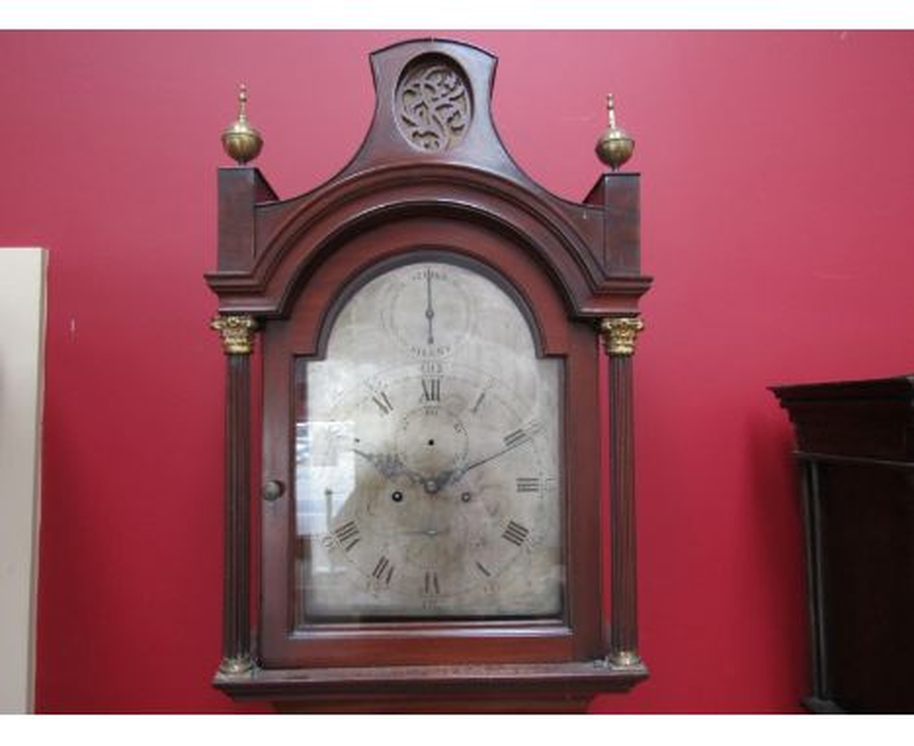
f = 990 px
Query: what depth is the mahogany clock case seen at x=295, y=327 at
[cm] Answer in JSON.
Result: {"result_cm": 113.3}
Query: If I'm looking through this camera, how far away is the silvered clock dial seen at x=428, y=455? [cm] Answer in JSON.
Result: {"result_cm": 114.3}
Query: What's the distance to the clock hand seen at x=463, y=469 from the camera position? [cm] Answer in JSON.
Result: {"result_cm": 114.5}
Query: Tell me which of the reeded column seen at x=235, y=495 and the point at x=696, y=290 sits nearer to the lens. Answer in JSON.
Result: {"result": "reeded column seen at x=235, y=495"}
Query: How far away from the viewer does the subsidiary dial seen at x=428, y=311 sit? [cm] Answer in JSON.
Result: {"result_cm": 115.2}
